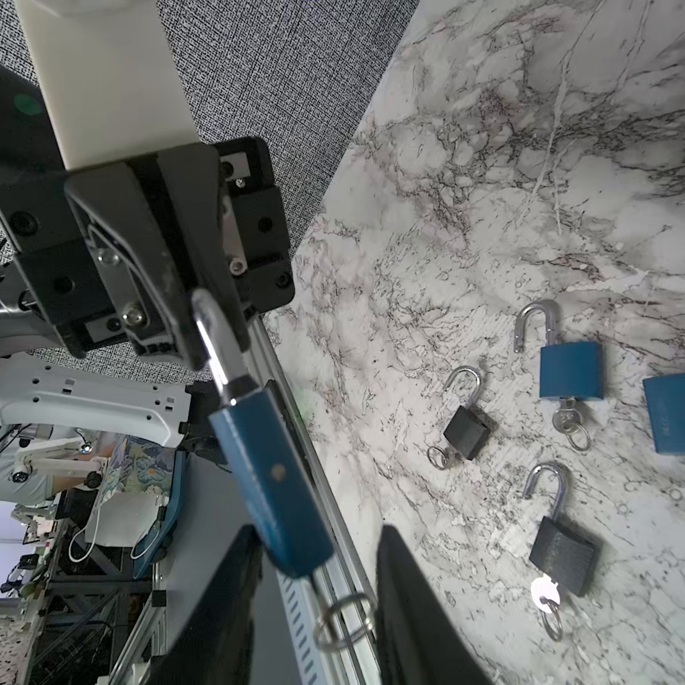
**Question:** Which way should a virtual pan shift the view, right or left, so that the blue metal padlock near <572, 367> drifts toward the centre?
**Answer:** Right.

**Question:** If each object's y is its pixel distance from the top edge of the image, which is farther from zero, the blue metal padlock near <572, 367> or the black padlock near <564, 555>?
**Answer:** The black padlock.

